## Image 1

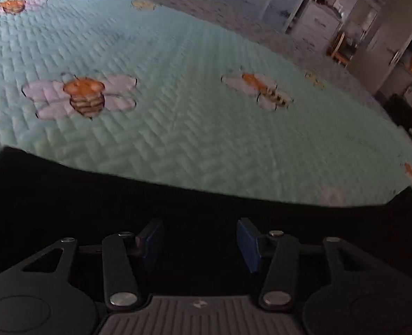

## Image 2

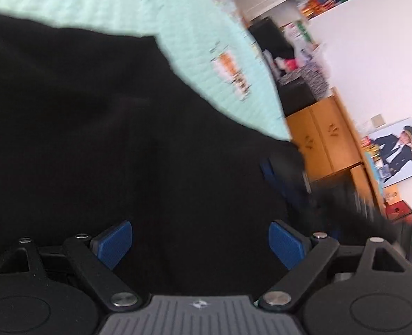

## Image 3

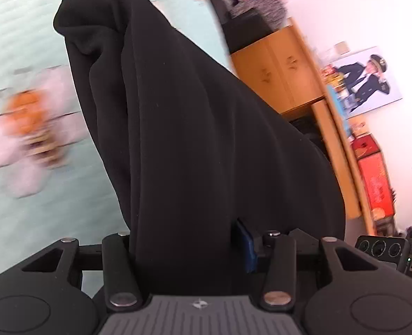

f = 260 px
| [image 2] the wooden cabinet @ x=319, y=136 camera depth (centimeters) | 123.2 |
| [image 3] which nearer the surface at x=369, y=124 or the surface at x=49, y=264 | surface at x=49, y=264 |
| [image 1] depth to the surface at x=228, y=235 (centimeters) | 16.9 |
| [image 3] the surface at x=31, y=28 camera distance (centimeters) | 20.6 |
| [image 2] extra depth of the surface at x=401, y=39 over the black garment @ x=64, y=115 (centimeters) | 130.0 |
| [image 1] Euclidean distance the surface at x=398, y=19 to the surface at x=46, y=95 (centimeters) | 341.4 |
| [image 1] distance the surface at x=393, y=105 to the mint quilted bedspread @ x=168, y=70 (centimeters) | 185.5 |
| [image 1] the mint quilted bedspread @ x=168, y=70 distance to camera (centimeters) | 35.1 |
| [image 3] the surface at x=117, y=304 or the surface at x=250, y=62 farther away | surface at x=250, y=62 |
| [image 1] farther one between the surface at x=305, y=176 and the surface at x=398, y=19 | surface at x=398, y=19 |
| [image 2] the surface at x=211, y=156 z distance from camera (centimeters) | 29.7 |
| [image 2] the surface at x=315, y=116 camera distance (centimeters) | 127.3 |
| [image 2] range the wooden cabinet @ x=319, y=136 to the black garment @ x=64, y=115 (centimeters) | 127.7 |
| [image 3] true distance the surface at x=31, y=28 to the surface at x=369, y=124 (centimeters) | 165.3 |
